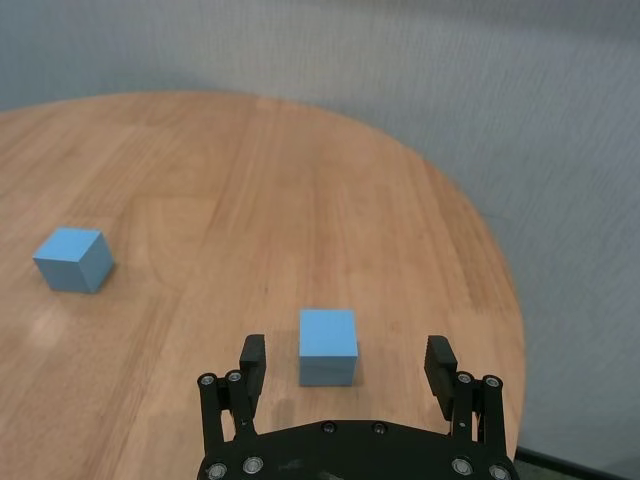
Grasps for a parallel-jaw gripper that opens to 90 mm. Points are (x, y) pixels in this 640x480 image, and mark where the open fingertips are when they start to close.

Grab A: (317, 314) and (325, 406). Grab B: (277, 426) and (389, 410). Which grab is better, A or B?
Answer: A

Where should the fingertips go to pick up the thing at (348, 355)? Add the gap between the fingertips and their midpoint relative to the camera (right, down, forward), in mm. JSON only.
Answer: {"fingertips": [[280, 355], [369, 357]], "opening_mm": 51, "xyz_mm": [3, 65, 225]}

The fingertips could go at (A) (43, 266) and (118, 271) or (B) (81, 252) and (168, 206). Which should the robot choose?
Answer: A

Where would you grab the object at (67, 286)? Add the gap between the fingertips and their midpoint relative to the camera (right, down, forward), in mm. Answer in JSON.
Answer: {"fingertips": [[18, 295], [123, 238]], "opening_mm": 73, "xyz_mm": [-169, 15, 270]}

